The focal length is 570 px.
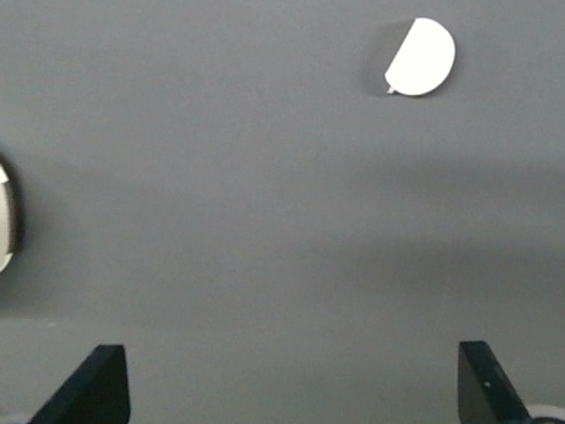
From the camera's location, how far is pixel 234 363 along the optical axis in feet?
1.902

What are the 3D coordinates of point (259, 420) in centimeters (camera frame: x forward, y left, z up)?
(59.8, 2.2, -21.1)

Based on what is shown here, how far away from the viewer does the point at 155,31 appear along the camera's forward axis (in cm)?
48.2

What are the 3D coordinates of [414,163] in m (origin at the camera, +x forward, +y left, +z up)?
(0.489, -0.117, 0.043)

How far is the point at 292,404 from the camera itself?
1.926ft

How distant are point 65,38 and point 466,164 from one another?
36.5 centimetres

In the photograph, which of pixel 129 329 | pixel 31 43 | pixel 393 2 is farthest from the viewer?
pixel 129 329

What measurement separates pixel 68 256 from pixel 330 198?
0.259 meters

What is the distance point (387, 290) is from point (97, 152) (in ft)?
0.965

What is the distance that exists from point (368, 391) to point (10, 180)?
1.298 feet

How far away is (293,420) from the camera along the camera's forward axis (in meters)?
0.593

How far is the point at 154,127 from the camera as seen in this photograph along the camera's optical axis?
0.511 meters

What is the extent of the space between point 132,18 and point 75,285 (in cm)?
26.3

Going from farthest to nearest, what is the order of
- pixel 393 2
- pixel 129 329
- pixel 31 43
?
pixel 129 329 > pixel 31 43 > pixel 393 2

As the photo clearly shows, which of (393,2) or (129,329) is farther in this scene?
(129,329)

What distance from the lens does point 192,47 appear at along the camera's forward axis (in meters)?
0.482

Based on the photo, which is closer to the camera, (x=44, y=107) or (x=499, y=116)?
(x=499, y=116)

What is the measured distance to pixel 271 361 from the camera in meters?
0.574

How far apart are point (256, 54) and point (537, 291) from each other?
33.3cm

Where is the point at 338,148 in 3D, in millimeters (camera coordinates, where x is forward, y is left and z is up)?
(494, -50, 56)

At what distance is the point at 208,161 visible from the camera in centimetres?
51.4

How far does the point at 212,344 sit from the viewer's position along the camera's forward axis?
1.890 ft

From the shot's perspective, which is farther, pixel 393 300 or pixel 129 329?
pixel 129 329
